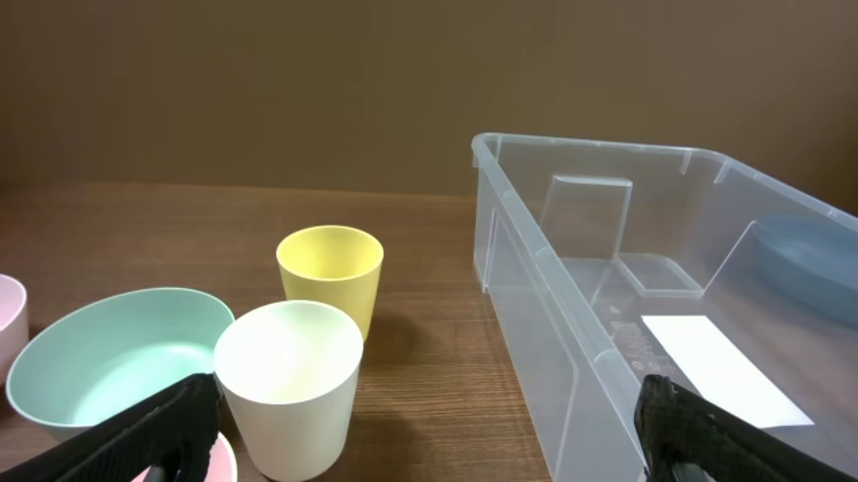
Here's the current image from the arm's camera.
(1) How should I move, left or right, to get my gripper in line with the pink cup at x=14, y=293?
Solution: Left.
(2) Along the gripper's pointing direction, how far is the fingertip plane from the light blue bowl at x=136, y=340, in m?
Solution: Roughly 0.182m.
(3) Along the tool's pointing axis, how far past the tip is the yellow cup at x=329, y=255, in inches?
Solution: About 9.6in.
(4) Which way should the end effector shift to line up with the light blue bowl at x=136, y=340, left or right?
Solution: Left for the light blue bowl at x=136, y=340.
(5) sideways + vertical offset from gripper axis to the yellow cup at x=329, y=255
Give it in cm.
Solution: The sideways and vertical offset from the gripper's axis to the yellow cup at x=329, y=255 is 8.3cm to the left and 9.3cm down.
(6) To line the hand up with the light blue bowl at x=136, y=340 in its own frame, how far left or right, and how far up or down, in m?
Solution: It's 0.217m to the left and 0.133m down in the gripper's frame.
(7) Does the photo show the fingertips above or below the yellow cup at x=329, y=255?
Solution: The fingertips appear below the yellow cup at x=329, y=255 in the photo.
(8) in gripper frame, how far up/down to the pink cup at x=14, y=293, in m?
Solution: The up/down offset of the pink cup at x=14, y=293 from the tool axis, in the gripper frame, is 0.095m down.
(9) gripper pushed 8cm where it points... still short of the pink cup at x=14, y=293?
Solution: yes
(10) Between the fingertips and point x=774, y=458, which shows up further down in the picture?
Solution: Point x=774, y=458 is further down in the picture.
